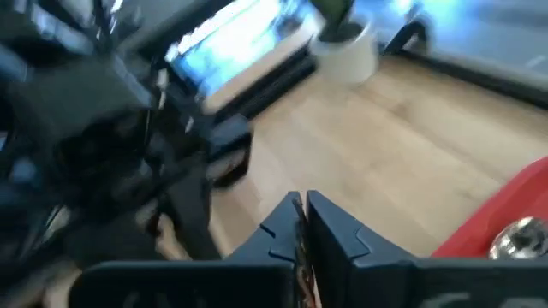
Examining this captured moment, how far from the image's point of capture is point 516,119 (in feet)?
1.011

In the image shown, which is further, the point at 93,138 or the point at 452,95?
the point at 452,95

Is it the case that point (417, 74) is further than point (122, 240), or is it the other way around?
point (417, 74)

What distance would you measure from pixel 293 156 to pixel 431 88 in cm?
21.6

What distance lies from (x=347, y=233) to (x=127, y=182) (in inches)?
5.27

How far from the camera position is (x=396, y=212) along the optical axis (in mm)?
302

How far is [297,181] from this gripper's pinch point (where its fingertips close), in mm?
279

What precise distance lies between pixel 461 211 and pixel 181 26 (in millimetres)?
673

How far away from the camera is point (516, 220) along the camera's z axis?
251 millimetres

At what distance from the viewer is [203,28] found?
69.7 centimetres

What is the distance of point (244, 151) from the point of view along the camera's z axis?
217mm

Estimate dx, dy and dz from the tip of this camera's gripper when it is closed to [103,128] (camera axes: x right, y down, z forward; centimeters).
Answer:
(-9.3, -3.1, 2.1)

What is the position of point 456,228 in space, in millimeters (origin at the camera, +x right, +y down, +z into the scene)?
(175, 71, 268)

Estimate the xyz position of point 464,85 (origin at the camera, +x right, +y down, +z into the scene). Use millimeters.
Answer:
(249, -93, 366)

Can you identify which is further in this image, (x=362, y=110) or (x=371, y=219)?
(x=362, y=110)

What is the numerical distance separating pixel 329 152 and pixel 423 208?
14.3 cm

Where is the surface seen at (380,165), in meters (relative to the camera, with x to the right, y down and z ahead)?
(0.129, 0.013, 0.346)

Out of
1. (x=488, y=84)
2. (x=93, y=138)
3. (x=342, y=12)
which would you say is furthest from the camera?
(x=342, y=12)

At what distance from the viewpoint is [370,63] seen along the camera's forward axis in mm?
442

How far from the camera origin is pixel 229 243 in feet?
1.218

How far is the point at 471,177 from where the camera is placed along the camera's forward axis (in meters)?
0.291

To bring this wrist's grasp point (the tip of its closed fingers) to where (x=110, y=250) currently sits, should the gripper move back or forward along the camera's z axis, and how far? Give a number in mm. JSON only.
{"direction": "forward", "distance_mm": 25}

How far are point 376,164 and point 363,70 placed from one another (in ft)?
0.567

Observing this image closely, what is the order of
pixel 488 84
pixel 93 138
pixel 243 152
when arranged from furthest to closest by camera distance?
pixel 488 84 → pixel 243 152 → pixel 93 138

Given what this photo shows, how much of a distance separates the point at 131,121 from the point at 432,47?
0.444m

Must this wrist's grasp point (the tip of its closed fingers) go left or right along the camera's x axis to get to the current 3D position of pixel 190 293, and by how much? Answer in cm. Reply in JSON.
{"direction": "left", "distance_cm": 2.2}

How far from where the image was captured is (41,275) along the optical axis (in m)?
0.140
